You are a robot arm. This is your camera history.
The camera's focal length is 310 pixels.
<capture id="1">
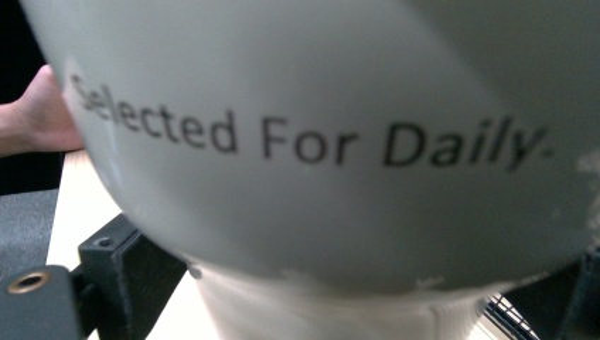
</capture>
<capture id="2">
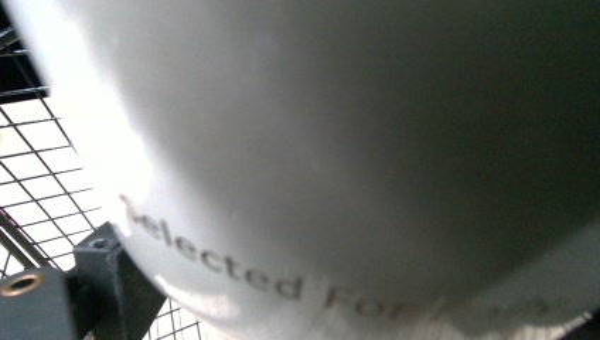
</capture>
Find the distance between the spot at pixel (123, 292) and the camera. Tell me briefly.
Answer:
2.6 inches.
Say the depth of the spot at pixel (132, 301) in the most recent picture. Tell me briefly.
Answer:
Roughly 2.7 inches.
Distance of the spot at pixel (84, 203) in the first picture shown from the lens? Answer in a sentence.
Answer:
The spot at pixel (84, 203) in the first picture shown sits about 10.8 inches away.
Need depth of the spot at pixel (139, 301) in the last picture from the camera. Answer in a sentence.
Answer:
It's roughly 2.8 inches from the lens.
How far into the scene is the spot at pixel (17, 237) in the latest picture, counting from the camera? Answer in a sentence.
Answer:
It's about 5.6 inches away.
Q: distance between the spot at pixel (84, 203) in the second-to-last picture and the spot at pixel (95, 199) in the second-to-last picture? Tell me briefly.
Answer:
Estimated: 0.4 inches.
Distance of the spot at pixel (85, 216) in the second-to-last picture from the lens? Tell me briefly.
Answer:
Roughly 10.2 inches.
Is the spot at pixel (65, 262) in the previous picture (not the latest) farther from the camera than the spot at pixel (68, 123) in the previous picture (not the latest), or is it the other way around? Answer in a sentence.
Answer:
That would be the spot at pixel (68, 123) in the previous picture (not the latest).
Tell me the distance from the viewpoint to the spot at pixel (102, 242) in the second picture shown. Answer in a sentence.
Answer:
Its depth is about 2.6 inches.
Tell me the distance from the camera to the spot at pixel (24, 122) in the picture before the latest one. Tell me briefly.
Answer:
Maybe 12.3 inches.
